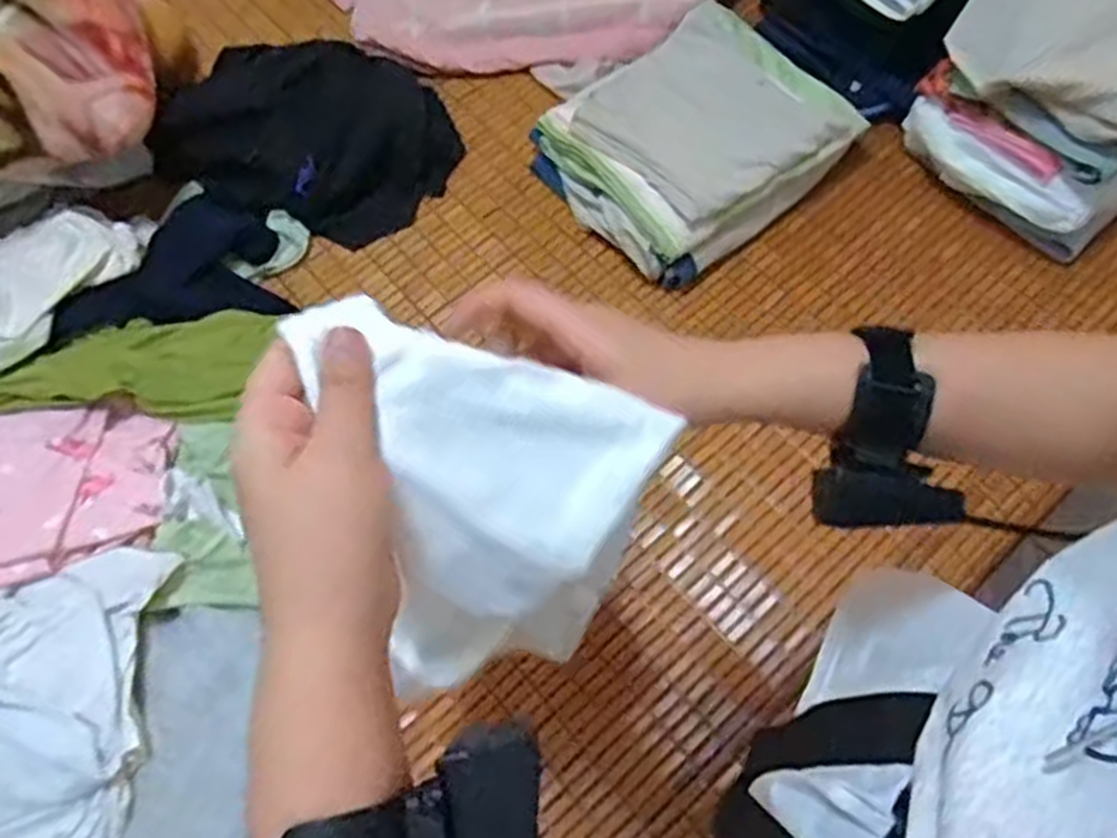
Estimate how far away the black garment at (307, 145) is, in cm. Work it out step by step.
Opposite edges: (177, 90), (443, 192)
True size ≈ 36.1 cm
Size in pixels = sqrt((443 - 177)^2 + (192 - 90)^2) = 285 px
Focal length ≈ 890 px
Distance = focal length * true size / size in pixels = 890 * 36.1 / 285 = 112.7 cm
